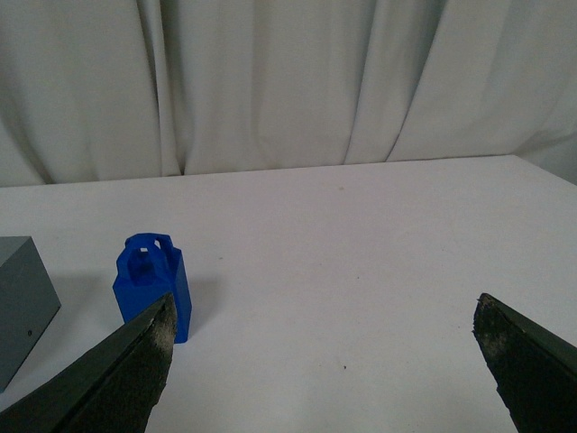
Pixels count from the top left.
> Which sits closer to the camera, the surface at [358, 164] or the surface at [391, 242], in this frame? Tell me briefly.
The surface at [391, 242], by the look of it.
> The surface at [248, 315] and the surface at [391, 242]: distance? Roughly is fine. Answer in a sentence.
It comes to 21 cm.
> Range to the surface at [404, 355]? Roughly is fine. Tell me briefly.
Around 30 cm.
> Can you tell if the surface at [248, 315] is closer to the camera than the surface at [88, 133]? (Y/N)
Y
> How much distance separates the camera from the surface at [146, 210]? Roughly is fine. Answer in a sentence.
It's about 51 cm away.
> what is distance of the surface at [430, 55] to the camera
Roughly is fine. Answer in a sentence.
The depth is 53 cm.
